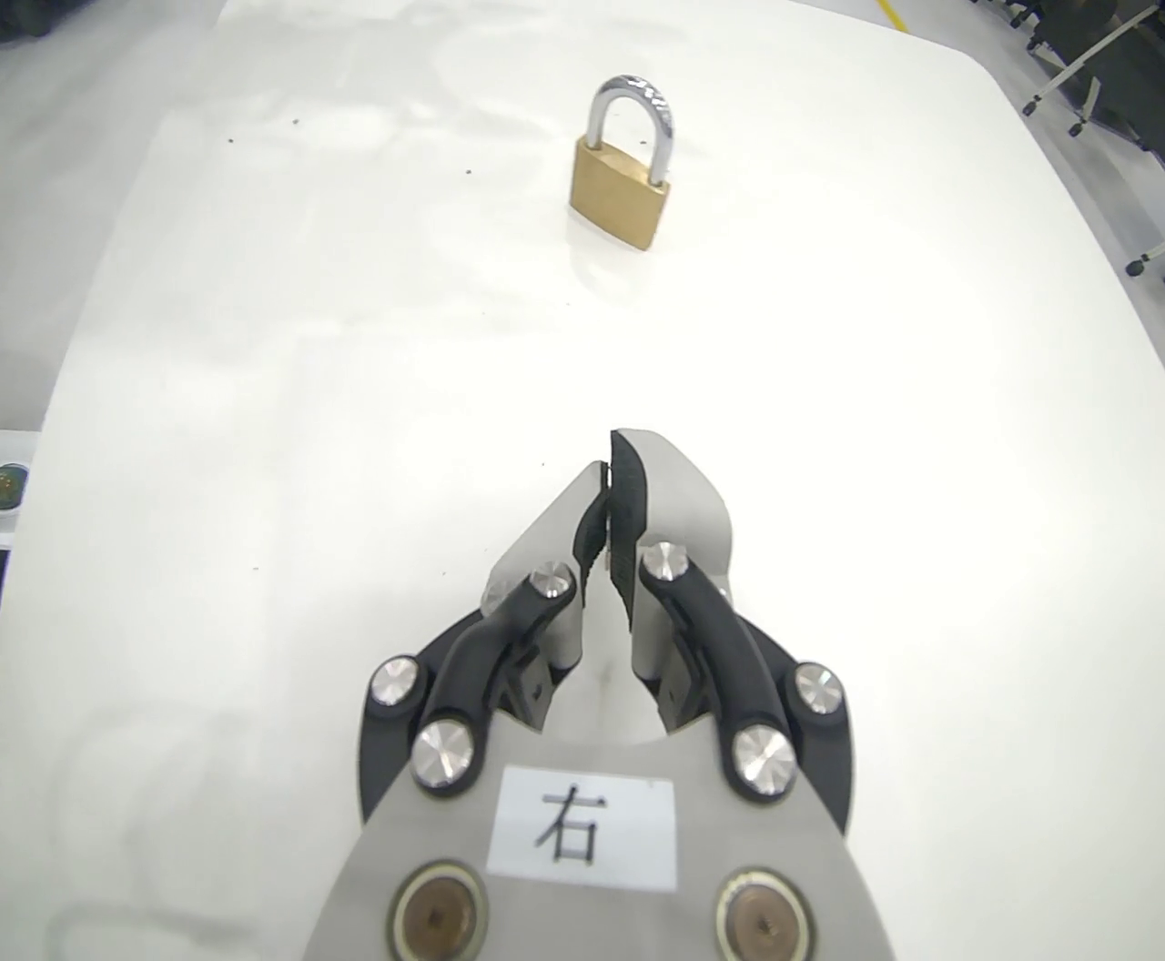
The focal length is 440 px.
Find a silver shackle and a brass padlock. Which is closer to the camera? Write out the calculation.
Silver shackle: at (624, 85), depth ≈ 15.5 cm
Brass padlock: at (621, 195), depth ≈ 18.9 cm
Compare the depths: 15.5 < 18.9
Closer to the camera: silver shackle
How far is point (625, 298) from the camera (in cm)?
19.7
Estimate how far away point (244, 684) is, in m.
0.127
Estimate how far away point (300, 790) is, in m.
0.120
